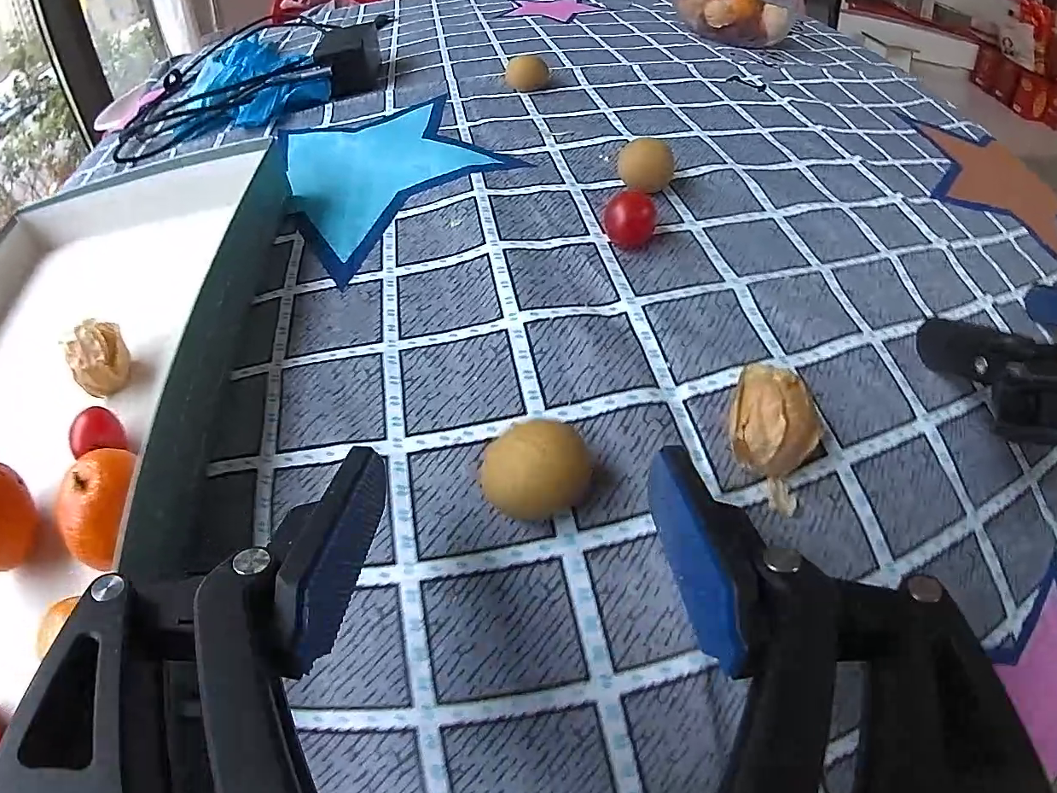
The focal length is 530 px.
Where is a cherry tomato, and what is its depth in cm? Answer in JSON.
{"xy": [630, 217], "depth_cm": 19.4}
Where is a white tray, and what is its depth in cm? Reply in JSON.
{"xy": [132, 252], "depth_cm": 22.3}
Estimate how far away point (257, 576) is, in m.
0.069
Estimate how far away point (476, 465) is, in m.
0.144
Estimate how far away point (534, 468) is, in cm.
12.0
